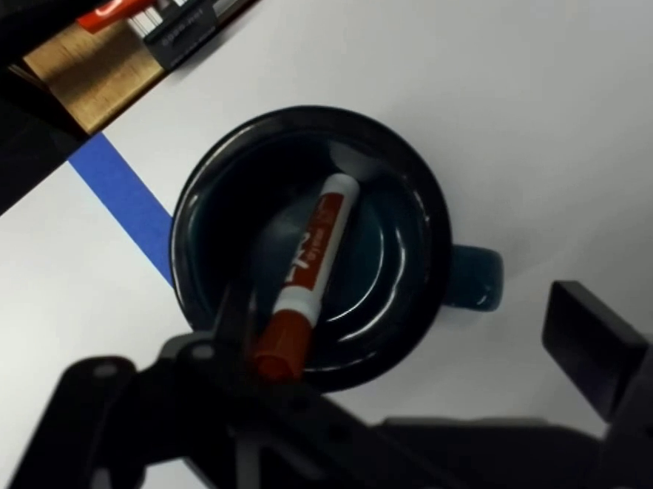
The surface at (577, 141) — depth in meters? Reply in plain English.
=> The camera is 0.297 metres from the surface at (577, 141).
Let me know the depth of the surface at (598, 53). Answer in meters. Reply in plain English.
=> Looks like 0.298 metres.
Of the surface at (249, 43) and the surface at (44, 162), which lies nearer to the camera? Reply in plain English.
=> Pretty sure it's the surface at (249, 43).
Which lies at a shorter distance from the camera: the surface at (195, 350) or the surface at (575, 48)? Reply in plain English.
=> Pretty sure it's the surface at (195, 350).
